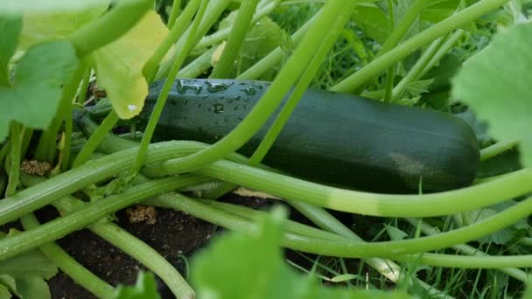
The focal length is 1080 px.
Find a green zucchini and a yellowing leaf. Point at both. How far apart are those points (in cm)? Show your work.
Green zucchini: at (329, 135), depth ≈ 106.5 cm
Yellowing leaf: at (129, 65), depth ≈ 87.1 cm
Gap across the image ≈ 18.1 cm
Depth gap = 106.5 - 87.1 = 19.4 cm
Distance = √(gap across the image² + depth gap²) = √(18.1² + 19.4²) = 26.5 cm
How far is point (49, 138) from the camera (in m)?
1.005
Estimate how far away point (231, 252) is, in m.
0.538
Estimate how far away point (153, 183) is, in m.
1.000
